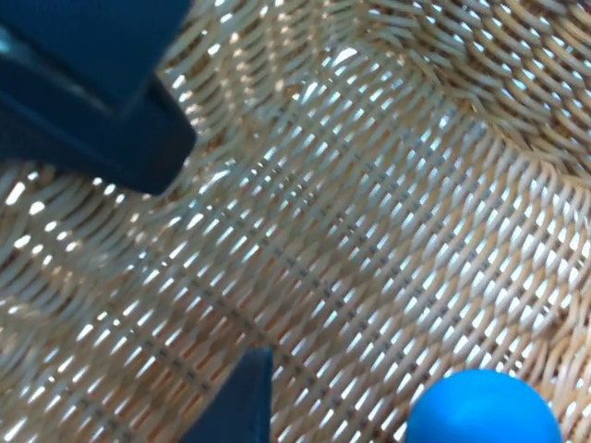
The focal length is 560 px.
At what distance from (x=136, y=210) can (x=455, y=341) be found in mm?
111

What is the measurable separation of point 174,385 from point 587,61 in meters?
0.17

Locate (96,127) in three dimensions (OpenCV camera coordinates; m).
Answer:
(-0.046, -0.026, 0.132)

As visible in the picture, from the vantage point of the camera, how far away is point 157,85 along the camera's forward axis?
14.4 cm

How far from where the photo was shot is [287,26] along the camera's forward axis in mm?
190

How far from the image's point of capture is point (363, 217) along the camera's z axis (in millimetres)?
197

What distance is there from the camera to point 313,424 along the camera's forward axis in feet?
0.56

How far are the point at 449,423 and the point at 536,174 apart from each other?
0.10m

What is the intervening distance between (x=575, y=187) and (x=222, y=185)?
131mm

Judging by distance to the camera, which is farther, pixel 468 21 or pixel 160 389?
pixel 468 21

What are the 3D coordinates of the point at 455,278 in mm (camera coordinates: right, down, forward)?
(55, 14, 194)

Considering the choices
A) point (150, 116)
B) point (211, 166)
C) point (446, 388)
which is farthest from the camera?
point (211, 166)

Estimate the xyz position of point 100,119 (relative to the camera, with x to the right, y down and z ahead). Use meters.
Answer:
(-0.045, -0.027, 0.132)

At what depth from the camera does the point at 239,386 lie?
9.7cm

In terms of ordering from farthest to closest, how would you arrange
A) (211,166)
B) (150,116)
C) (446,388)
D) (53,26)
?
(211,166) → (446,388) → (150,116) → (53,26)

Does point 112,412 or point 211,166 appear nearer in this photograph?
point 112,412

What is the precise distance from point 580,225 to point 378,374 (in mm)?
94

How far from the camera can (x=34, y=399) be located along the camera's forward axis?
16.4cm

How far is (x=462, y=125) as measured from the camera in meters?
0.22

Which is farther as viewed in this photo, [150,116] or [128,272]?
[128,272]

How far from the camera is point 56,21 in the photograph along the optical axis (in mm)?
114

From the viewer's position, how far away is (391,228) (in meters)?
0.20

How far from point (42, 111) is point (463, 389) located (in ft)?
0.43
